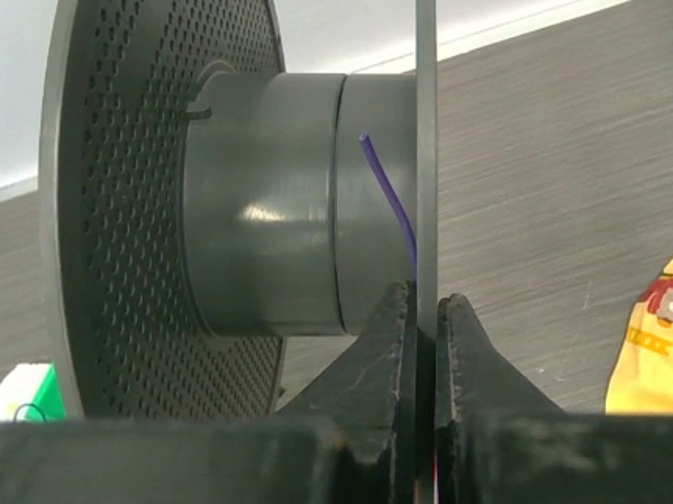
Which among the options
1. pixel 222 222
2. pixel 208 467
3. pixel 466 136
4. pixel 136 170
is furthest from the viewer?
pixel 466 136

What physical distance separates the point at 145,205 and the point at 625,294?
1.725ft

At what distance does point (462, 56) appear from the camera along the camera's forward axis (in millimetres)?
747

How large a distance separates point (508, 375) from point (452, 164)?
2.045 ft

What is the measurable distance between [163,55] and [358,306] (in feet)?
0.246

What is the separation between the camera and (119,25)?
0.461 feet

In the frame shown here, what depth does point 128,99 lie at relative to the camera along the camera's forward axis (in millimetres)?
144

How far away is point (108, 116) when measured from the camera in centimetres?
13.8

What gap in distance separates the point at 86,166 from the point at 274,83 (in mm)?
66

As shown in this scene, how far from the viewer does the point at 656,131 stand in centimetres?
62.4

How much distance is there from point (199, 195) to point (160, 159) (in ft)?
0.047

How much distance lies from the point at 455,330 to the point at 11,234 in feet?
2.921

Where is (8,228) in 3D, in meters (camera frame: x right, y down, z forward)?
(-0.400, -0.031, 0.907)

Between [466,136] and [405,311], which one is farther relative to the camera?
[466,136]

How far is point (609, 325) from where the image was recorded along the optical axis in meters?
0.575

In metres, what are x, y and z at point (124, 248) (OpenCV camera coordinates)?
(-0.041, -0.001, 0.142)

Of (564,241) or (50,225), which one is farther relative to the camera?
(564,241)

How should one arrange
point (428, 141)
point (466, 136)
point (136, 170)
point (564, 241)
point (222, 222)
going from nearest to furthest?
point (428, 141), point (136, 170), point (222, 222), point (564, 241), point (466, 136)

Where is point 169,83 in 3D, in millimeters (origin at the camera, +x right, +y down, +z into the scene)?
(-38, -39, 162)

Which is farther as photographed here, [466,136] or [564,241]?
[466,136]

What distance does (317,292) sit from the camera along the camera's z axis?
0.564 feet

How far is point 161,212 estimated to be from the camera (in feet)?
0.515

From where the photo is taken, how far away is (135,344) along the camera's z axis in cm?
14.6
